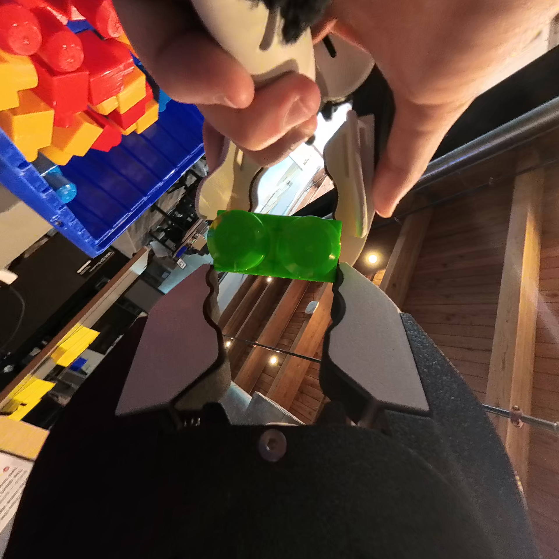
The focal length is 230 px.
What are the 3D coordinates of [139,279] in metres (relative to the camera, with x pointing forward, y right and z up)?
(2.181, -1.301, 0.004)

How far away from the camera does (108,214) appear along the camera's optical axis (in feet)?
0.991

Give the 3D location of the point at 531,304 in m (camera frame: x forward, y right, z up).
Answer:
(1.967, 2.111, -0.209)

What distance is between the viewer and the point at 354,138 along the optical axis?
119 mm

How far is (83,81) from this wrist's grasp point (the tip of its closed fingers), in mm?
226

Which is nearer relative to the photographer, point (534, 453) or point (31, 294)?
point (31, 294)

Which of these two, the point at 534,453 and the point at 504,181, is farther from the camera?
the point at 504,181

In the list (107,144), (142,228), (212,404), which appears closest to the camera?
(212,404)

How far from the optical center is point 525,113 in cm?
247.3

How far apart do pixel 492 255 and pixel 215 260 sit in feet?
11.573

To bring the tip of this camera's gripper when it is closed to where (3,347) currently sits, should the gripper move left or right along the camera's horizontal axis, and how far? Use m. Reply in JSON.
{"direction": "left", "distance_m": 0.490}

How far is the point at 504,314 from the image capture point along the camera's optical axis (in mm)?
1871

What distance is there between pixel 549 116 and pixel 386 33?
382.6cm

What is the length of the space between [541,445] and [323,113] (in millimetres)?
2545

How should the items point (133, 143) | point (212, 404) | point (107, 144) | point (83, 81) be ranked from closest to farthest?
point (212, 404) → point (83, 81) → point (107, 144) → point (133, 143)

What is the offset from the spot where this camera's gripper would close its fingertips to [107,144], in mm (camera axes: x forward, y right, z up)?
(139, -205, 155)

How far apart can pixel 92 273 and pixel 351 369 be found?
24.14 inches

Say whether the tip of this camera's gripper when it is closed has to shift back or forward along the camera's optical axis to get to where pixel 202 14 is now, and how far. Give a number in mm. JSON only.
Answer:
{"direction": "back", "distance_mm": 95}

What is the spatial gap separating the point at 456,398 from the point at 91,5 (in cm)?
29.3

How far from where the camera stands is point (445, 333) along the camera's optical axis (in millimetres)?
2496

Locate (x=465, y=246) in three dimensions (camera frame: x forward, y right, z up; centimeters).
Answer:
(298.4, 236.9, 42.4)

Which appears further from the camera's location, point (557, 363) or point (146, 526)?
point (557, 363)

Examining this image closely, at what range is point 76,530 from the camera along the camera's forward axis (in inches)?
1.54

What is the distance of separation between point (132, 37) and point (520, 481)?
2466 mm

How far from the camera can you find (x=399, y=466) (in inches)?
1.83

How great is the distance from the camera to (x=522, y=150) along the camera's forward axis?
2.791 meters

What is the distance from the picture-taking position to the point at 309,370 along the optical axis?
12.140 ft
